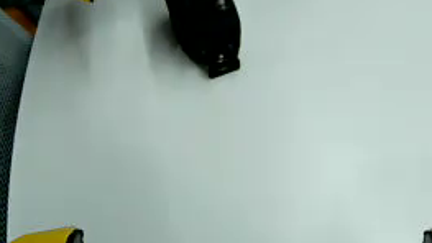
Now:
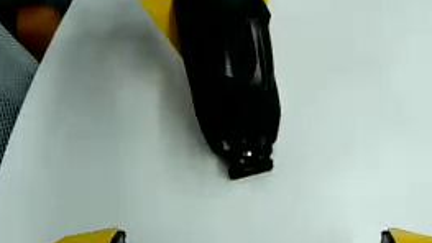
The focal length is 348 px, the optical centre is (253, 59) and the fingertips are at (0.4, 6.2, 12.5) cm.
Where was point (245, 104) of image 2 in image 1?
[213, 21]
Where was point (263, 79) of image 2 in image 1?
[225, 1]
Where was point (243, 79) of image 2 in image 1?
out of view
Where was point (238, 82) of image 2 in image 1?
[208, 2]
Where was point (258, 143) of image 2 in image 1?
[227, 48]
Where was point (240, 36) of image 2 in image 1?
out of view
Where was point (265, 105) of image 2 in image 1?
[228, 21]
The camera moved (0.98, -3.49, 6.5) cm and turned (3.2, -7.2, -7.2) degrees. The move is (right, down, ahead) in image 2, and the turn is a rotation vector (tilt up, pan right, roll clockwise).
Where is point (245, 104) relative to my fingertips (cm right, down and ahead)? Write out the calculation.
Match in image 1: (213, 21)
Lens distortion: small
With the camera's turn undone = (213, 21) rotated by (-3.2, 7.2, 7.2) degrees = (261, 39)
Parallax in y = 39 - 104 = -65 px
Pixels from centre = 39 - 59 = -20 px
Depth = (focal length × move down - pixels from centre × move ahead) / parallax = (348 × (-3.49) - (-20) × 6.5) / (-65) = (-1214.52 - (-130)) / (-65) = -1084.52 / (-65) = 16.7 cm
Right of the camera = (x - centre x) × depth / focal length = (245 - 253) × 16.7 / 348 = -0.4 cm
Down from the camera = (y - centre y) × depth / focal length = (104 - 59) × 16.7 / 348 = 2.2 cm
Offset = (right, down, depth) - fingertips = (-0.4, 2.2, 16.7) - (0.4, 6.2, 12.5) = (-0.8, -4.0, 4.2) cm
Between the fingers? no
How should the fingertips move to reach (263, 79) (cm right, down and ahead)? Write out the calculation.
Match in image 1: (225, 1)
Lens distortion: small
With the camera's turn undone = (225, 1) rotated by (-3.2, 7.2, 7.2) degrees = (275, 21)
Parallax in y = 21 - 79 = -58 px
Pixels from centre = 21 - 59 = -38 px
Depth = (focal length × move down - pixels from centre × move ahead) / parallax = (348 × (-3.49) - (-38) × 6.5) / (-58) = (-1214.52 - (-247)) / (-58) = -967.52 / (-58) = 16.7 cm
Right of the camera = (x - centre x) × depth / focal length = (263 - 253) × 16.7 / 348 = 0.5 cm
Down from the camera = (y - centre y) × depth / focal length = (79 - 59) × 16.7 / 348 = 1.0 cm
Offset = (right, down, depth) - fingertips = (0.5, 1.0, 16.7) - (0.4, 6.2, 12.5) = (0.1, -5.2, 4.2) cm
Between the fingers? no
